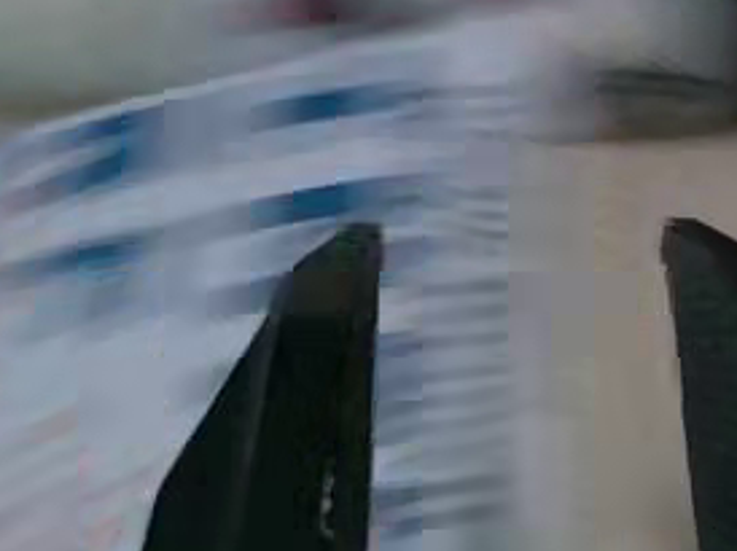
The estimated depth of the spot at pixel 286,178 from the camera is 24.8 centimeters.
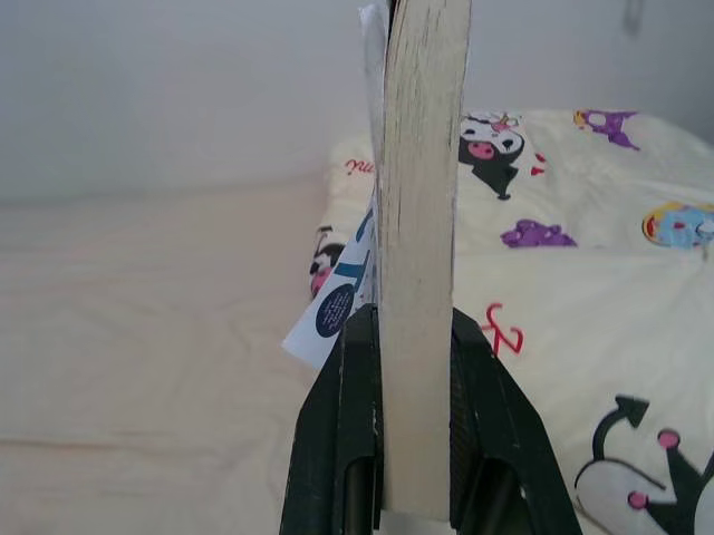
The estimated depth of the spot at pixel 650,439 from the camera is 28.2 centimeters.
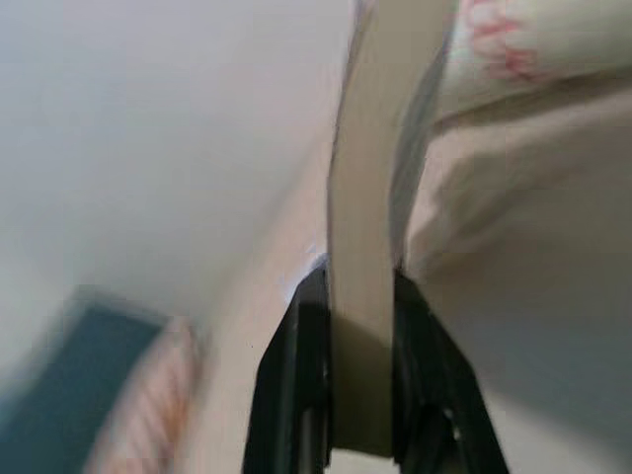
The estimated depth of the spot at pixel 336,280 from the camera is 6.7 centimeters.
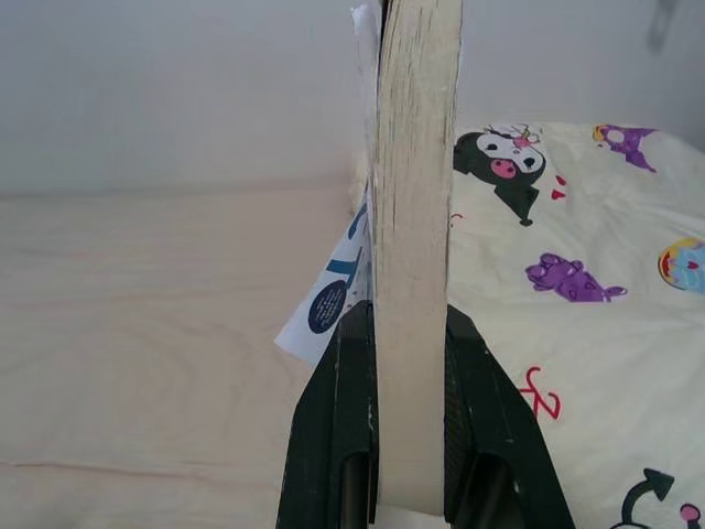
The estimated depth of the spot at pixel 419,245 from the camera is 7.1 centimeters.
